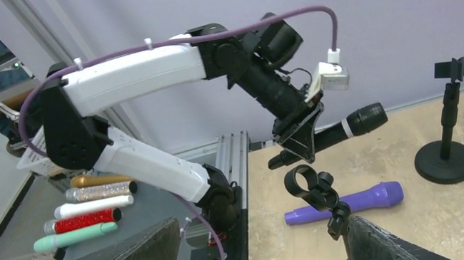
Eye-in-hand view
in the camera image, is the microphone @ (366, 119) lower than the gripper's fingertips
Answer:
No.
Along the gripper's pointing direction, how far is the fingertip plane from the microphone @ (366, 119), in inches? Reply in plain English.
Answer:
12.5 in in the pointing direction.
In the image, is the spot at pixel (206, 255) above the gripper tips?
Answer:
No.
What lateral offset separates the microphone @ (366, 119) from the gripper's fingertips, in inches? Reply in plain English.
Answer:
6.5 in to the right or so.
